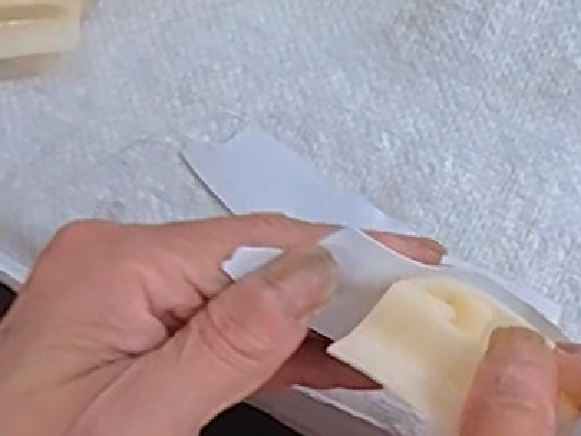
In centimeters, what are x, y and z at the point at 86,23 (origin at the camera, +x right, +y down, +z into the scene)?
(-7.8, -7.4, 31.6)

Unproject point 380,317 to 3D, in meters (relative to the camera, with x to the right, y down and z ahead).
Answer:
(0.019, 0.021, 0.175)

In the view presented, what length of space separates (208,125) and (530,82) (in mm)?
121

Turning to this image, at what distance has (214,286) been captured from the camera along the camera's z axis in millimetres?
176

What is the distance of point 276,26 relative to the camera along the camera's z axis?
1.017ft

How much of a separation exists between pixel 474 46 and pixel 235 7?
9.3 cm

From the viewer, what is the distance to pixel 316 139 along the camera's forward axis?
11.86 inches

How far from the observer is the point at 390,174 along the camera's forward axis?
0.297 metres

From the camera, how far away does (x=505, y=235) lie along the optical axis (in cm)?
29.1

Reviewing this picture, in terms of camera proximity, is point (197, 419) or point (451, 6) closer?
point (197, 419)

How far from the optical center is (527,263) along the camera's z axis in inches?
11.38

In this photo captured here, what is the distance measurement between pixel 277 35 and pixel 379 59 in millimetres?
40

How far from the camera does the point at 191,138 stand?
0.994ft

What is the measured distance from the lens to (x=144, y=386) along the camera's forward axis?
16.2cm

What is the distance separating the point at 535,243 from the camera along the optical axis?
0.952ft

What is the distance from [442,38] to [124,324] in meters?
0.186

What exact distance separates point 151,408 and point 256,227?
0.141 feet

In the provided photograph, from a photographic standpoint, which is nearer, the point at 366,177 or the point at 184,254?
the point at 184,254

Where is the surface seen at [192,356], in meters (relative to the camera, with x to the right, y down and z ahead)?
(-0.019, 0.027, 0.166)

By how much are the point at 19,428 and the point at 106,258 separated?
34 mm
